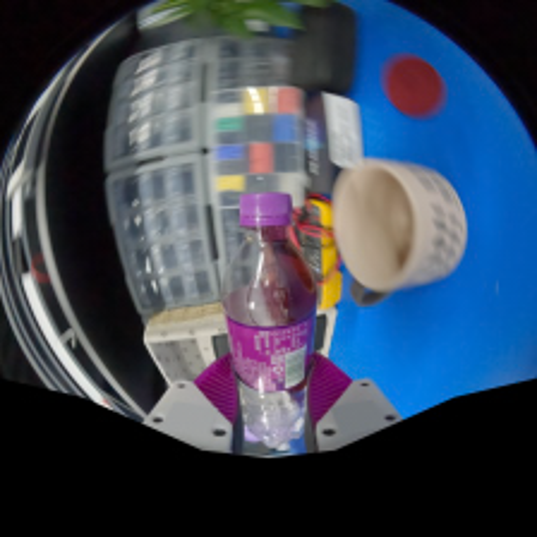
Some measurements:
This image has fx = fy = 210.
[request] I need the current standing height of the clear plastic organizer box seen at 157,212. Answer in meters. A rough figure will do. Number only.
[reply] 0.36
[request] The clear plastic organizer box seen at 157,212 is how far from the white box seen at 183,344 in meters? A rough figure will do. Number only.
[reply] 0.27
